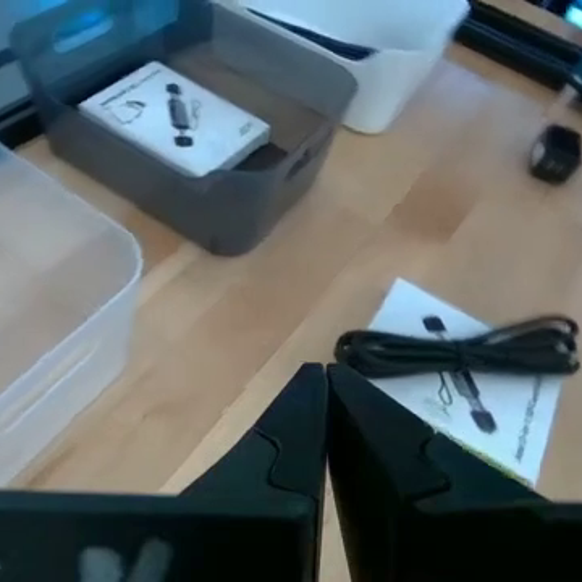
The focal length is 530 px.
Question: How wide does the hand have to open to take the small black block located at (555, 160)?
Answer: 4.0cm.

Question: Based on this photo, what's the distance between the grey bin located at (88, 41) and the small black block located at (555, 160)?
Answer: 38.2cm.

